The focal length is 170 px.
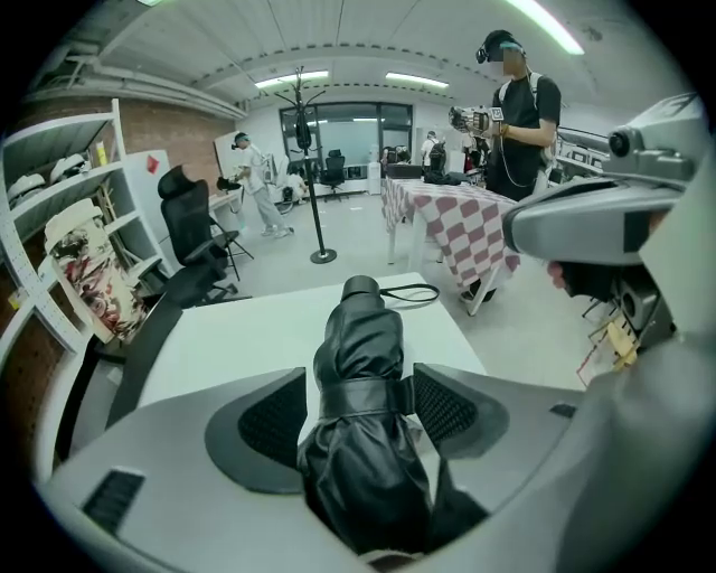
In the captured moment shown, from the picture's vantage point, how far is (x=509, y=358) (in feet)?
2.61

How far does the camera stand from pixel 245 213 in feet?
8.19

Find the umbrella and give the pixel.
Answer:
(356,368)

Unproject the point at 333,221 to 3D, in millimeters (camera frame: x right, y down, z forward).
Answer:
(-442, -1054, 2679)

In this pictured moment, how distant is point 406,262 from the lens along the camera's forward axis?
5.413 feet

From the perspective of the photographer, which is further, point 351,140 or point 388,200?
point 351,140

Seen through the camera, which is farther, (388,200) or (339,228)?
(339,228)

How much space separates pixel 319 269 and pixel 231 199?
1.98 m

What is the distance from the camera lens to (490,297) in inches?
44.76

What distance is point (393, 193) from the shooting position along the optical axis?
94.7 cm

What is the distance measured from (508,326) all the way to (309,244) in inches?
85.60

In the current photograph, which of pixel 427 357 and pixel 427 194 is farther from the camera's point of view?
pixel 427 194

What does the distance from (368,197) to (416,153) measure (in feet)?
6.69

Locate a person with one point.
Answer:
(524, 122)

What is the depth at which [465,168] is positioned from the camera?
391.1cm

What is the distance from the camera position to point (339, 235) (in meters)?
2.22

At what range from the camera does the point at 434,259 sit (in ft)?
5.44

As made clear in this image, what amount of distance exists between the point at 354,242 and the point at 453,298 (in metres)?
1.31

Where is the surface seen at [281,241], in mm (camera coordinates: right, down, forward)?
(-1101, -603, 2182)
